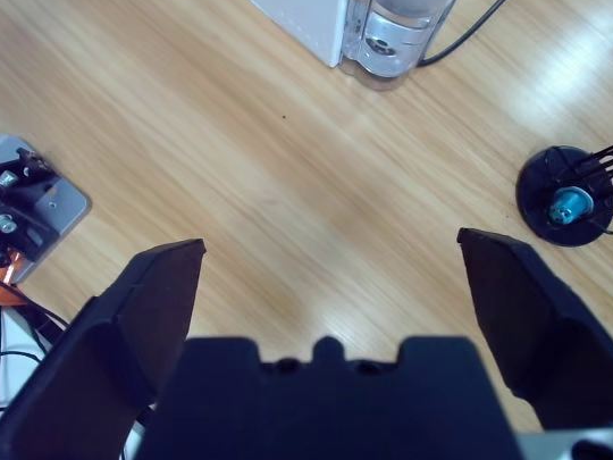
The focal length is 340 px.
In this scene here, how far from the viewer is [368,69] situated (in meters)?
0.351

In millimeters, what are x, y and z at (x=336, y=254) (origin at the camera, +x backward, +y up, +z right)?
(-346, -26, 31)

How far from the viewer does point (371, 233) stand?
1.150 feet

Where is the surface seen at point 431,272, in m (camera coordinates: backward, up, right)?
(-0.344, -0.044, 0.131)

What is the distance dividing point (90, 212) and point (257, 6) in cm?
28.0

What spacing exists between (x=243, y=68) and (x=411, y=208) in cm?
23.3

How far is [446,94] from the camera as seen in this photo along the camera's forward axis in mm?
377

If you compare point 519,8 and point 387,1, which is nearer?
point 387,1

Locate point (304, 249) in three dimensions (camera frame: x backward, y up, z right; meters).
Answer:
(-0.347, -0.020, -0.002)

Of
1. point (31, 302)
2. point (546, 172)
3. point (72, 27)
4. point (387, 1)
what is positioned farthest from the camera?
point (72, 27)

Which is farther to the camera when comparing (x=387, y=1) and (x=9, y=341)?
(x=9, y=341)

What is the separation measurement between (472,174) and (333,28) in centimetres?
20.2

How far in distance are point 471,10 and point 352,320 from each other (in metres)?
0.376

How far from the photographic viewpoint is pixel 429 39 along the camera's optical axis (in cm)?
32.8

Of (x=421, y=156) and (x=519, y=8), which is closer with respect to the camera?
(x=421, y=156)

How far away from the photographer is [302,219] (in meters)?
0.352

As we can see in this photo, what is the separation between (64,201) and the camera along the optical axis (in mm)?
345

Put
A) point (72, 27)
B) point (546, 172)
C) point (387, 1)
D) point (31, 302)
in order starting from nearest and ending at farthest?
point (387, 1)
point (31, 302)
point (546, 172)
point (72, 27)

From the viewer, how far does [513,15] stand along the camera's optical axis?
0.393 m

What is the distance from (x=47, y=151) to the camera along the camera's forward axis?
0.362 meters

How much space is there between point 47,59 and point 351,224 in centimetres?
36.4

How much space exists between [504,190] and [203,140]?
32.5 cm

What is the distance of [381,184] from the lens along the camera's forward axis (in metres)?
0.359
